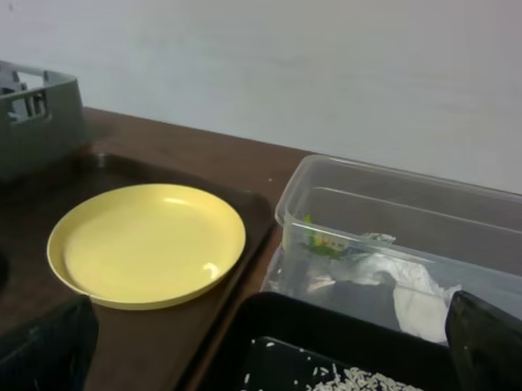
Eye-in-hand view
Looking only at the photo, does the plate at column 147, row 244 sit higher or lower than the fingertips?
higher
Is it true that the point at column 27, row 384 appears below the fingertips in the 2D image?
yes
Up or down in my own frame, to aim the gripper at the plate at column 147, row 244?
down
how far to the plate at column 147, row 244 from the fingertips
0.294 m
